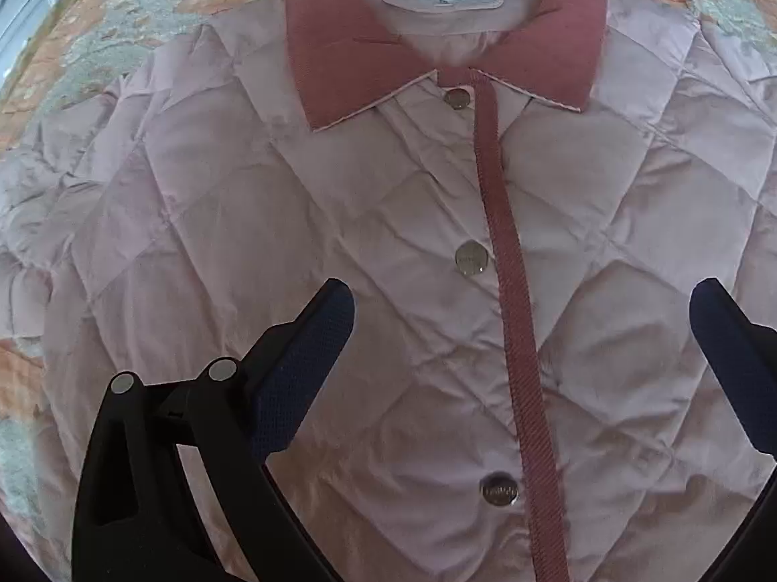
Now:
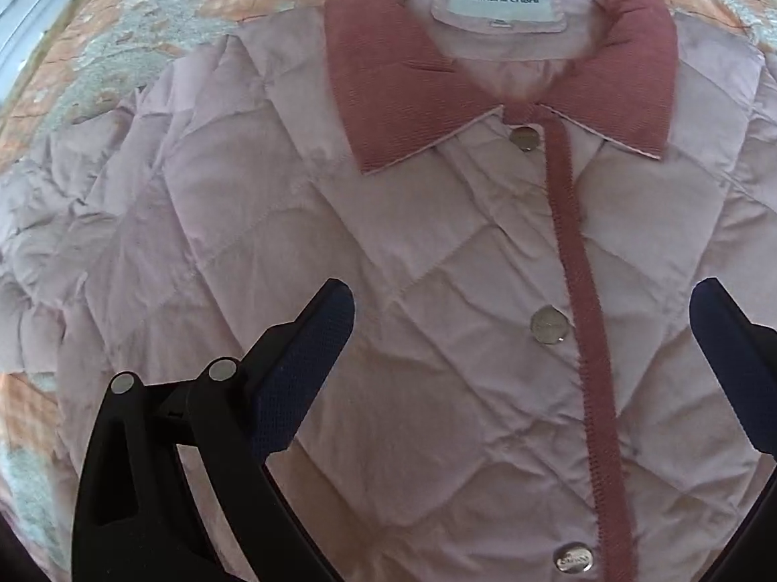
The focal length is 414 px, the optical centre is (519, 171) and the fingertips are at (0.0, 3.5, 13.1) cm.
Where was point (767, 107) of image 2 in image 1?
[699, 67]
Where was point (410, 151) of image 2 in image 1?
[353, 111]
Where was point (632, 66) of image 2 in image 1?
[559, 32]
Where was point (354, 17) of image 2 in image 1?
[311, 3]
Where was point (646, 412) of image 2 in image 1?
[566, 342]
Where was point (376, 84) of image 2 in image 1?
[328, 57]
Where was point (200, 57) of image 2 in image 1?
[177, 45]
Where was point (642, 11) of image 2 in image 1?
out of view
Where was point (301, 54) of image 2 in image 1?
[265, 37]
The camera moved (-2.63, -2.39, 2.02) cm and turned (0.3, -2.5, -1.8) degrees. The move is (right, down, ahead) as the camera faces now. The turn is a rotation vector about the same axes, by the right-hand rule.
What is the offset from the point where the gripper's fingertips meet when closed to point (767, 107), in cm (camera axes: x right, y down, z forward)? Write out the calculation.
In image 1: (699, 67)
Lens distortion: too large to triangulate
Estimated depth ≈ 23.5 cm
Right of the camera ≈ 16.4 cm
Down from the camera ≈ -4.2 cm
From the fingertips = (right, down, depth) - fingertips = (16.4, -4.2, 23.5) - (0.0, 3.5, 13.1) = (16.4, -7.7, 10.4) cm
If I closed now, would that point be between the fingertips? no
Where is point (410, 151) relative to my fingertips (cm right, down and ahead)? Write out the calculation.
In image 1: (353, 111)
Lens distortion: too large to triangulate
Estimated depth ≈ 18.9 cm
Right of the camera = (x - centre x) × depth / focal length = (410 - 519) × 18.9 / 414 = -5.0 cm
Down from the camera = (y - centre y) × depth / focal length = (151 - 171) × 18.9 / 414 = -0.9 cm
From the fingertips = (right, down, depth) - fingertips = (-5.0, -0.9, 18.9) - (0.0, 3.5, 13.1) = (-5.0, -4.4, 5.8) cm
If I closed now, would that point be between the fingertips? no
